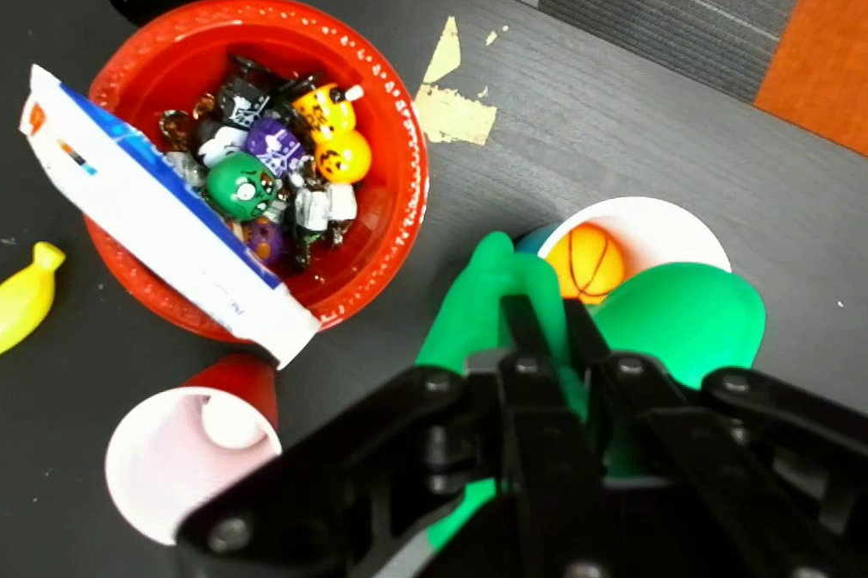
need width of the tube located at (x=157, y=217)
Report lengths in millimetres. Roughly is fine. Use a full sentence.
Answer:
The width across the tube located at (x=157, y=217) works out to 43 millimeters.
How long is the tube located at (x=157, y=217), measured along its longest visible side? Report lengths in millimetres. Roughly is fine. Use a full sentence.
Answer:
The real-world length of the tube located at (x=157, y=217) comes to approximately 176 millimeters.
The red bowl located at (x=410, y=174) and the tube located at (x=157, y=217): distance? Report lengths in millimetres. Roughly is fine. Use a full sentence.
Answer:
Taking depth into account, the red bowl located at (x=410, y=174) and the tube located at (x=157, y=217) are 126 millimeters apart.
